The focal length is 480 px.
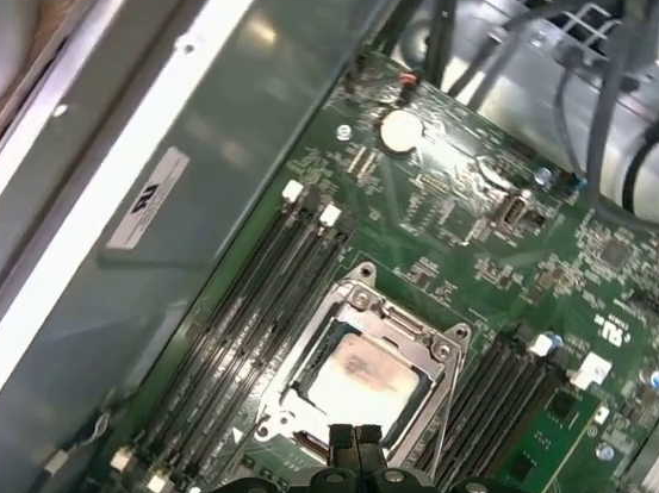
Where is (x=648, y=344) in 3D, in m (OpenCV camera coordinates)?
(0.159, 0.049, 0.232)

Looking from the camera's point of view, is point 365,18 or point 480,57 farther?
point 480,57

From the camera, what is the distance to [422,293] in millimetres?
232

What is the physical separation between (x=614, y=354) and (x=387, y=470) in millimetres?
172

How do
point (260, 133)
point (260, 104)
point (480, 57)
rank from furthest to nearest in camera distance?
point (480, 57), point (260, 133), point (260, 104)

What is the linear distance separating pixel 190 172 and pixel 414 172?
0.13 meters

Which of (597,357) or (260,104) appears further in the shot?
(597,357)

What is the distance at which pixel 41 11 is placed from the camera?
24.9 centimetres

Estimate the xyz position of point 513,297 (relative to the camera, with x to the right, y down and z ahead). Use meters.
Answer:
(0.091, 0.025, 0.233)

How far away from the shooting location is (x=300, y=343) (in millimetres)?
229

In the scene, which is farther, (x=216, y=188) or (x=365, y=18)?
(x=365, y=18)

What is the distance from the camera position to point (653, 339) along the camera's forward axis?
0.23 metres

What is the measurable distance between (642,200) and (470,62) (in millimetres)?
117

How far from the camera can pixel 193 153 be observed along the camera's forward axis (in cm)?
13.1

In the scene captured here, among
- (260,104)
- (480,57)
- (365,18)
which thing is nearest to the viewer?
(260,104)

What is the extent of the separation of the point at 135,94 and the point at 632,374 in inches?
9.95

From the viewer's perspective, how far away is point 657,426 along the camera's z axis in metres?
0.23

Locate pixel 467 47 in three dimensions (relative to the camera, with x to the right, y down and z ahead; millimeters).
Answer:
(74, -106, 255)

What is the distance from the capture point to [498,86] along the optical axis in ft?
0.83

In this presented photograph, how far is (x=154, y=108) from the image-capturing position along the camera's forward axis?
85 millimetres

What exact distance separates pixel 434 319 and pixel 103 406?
15.9cm

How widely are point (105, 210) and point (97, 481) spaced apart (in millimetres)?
202

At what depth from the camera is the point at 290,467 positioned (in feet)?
0.75
